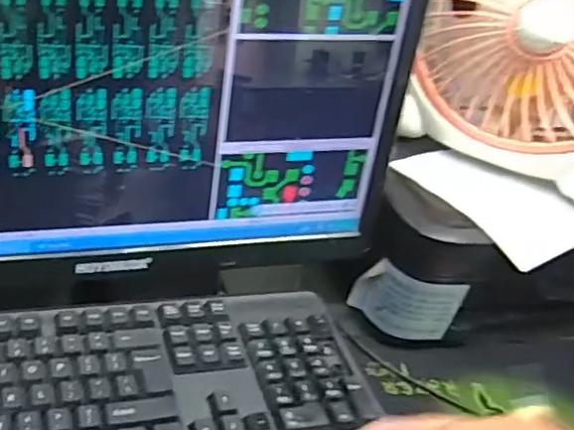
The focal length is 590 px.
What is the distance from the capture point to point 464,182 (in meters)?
0.56

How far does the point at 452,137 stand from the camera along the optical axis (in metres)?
0.57

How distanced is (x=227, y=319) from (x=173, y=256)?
0.429ft

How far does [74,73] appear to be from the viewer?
1.180 feet

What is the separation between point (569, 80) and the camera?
502mm

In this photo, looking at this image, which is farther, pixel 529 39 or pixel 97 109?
pixel 529 39

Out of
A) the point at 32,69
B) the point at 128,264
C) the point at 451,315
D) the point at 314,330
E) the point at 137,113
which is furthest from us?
the point at 451,315

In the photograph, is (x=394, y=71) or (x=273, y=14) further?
(x=394, y=71)

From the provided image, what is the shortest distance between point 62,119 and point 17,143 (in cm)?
3.4

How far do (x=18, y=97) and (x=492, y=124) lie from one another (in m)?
0.38

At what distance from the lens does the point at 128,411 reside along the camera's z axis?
1.235ft

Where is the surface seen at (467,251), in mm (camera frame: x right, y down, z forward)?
(127, 28, 496)

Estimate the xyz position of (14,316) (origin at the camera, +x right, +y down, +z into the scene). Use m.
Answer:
(-0.198, 0.075, 0.401)

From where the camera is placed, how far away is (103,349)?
407 mm

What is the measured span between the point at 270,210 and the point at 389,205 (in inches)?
3.97

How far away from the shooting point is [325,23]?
423 millimetres

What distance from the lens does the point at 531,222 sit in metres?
0.54

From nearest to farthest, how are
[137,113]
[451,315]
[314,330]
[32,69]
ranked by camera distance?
1. [32,69]
2. [137,113]
3. [314,330]
4. [451,315]

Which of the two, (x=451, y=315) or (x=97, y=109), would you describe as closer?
(x=97, y=109)

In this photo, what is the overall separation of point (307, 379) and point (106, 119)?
0.765 ft

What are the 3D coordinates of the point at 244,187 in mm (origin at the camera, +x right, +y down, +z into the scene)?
(-35, -21, 454)

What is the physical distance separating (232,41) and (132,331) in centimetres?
21.7

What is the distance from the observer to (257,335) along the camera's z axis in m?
0.46
